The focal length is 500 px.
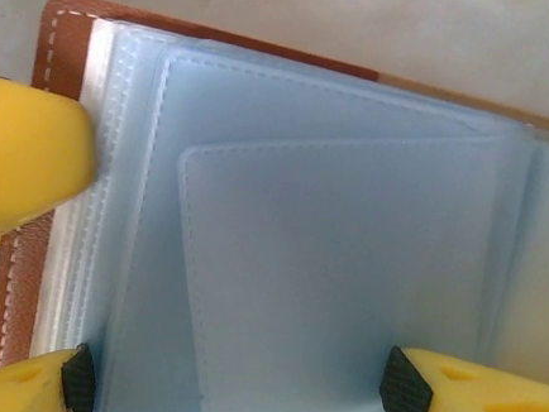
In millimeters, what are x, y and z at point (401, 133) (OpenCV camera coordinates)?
(22, -13, 87)

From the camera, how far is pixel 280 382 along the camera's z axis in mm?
95

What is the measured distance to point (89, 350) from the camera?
0.289ft

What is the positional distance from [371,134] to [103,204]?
0.156ft

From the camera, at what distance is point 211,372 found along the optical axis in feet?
0.306

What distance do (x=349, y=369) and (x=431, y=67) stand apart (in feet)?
0.197

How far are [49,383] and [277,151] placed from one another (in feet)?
0.169

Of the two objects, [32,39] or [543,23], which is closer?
[543,23]

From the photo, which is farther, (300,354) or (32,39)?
(32,39)

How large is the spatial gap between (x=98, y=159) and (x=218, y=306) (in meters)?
0.034

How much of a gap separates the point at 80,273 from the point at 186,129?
32 mm

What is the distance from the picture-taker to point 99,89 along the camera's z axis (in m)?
0.081

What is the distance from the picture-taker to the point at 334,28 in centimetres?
10.6

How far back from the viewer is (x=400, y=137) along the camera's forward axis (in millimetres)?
87

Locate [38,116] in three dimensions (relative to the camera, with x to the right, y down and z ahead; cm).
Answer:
(-3.7, -1.4, 7.5)

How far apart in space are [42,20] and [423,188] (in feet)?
0.235

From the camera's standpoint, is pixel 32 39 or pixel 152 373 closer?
pixel 152 373

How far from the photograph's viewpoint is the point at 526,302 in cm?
9.4

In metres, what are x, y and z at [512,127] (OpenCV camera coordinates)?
(0.042, -0.014, 0.089)

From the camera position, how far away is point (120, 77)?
0.080 metres

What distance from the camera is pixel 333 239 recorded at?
0.295ft
